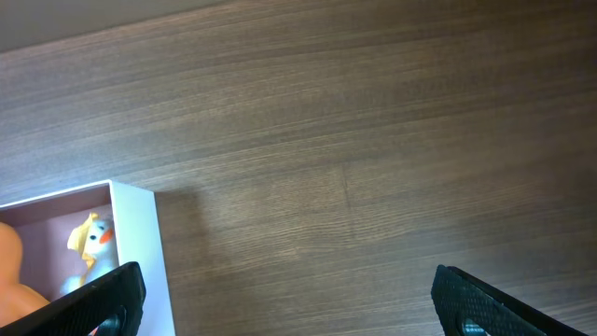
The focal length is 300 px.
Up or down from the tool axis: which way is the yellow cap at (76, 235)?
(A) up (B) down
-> B
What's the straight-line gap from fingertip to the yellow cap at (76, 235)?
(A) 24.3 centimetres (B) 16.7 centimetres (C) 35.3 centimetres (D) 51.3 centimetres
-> C
